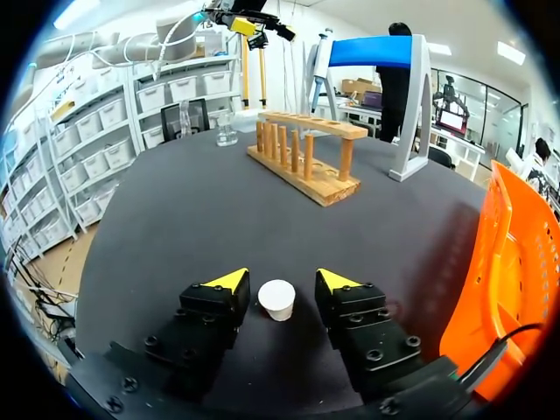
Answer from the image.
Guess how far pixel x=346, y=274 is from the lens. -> 13 cm
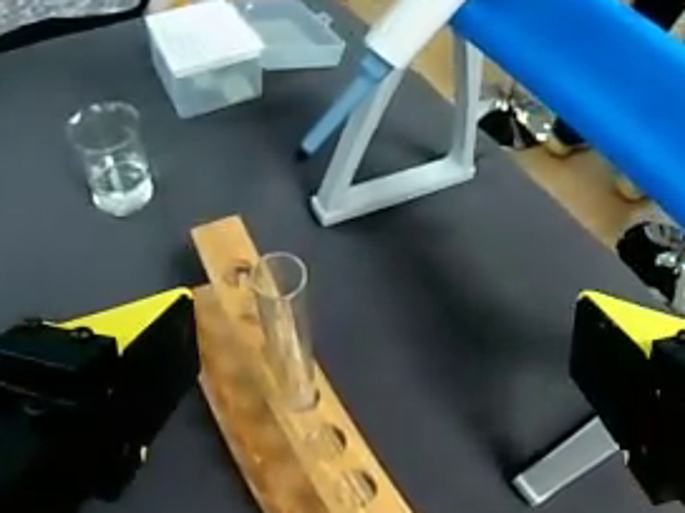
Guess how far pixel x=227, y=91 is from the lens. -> 55 cm
